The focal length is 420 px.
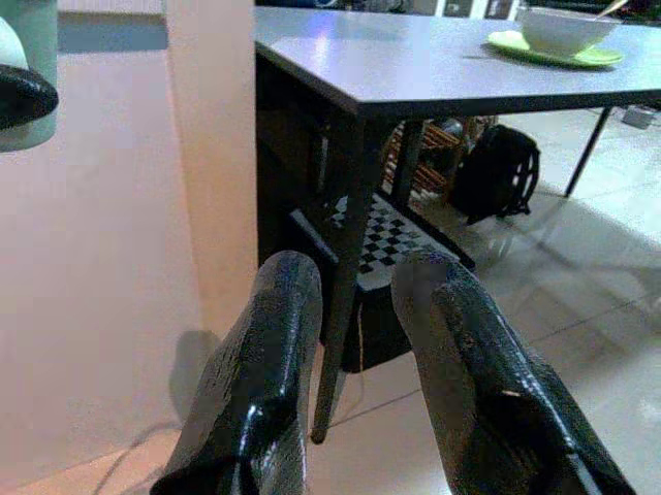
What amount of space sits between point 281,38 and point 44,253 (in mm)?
435

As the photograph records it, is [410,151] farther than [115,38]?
Yes

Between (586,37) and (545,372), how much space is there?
2.548 feet

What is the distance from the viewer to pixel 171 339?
0.707m

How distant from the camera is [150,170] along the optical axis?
0.531 metres

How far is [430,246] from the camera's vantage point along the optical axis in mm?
1059

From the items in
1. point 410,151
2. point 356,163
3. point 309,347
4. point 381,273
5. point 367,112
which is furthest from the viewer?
point 410,151

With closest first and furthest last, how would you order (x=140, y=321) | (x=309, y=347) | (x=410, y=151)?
(x=309, y=347) < (x=140, y=321) < (x=410, y=151)

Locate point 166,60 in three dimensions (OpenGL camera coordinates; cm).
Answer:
(-18.0, 20.2, -46.6)

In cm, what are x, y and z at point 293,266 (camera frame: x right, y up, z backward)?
(-0.7, -0.5, -8.8)

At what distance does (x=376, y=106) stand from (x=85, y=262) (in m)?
0.435

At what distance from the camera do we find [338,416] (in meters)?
0.918

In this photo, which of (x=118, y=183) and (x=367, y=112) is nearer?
(x=367, y=112)

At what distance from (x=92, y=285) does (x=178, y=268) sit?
0.379ft

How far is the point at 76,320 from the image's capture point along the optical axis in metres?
0.605

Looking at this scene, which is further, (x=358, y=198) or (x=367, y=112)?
(x=358, y=198)

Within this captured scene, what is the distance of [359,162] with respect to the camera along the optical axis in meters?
0.497

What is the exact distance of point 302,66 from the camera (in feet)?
1.553

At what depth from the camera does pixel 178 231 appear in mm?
596

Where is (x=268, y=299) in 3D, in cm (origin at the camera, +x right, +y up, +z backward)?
(-1.1, -1.0, -7.5)

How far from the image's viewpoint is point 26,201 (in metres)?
0.488

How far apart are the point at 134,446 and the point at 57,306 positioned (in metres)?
0.403

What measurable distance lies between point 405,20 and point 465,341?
1061mm
